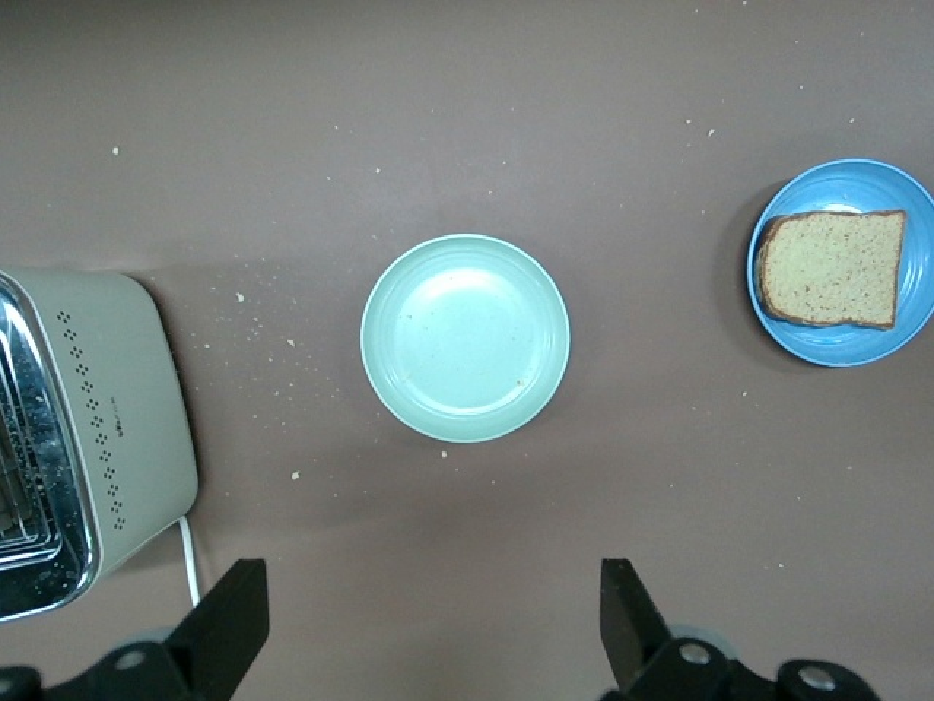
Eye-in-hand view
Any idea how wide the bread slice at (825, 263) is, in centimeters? 13.9 cm.
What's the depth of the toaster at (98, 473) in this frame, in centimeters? 40.5 cm.
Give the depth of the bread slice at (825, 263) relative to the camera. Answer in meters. 0.542 m.
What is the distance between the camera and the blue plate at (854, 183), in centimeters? 55.1 cm.
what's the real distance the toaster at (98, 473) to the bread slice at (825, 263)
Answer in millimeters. 650 mm.
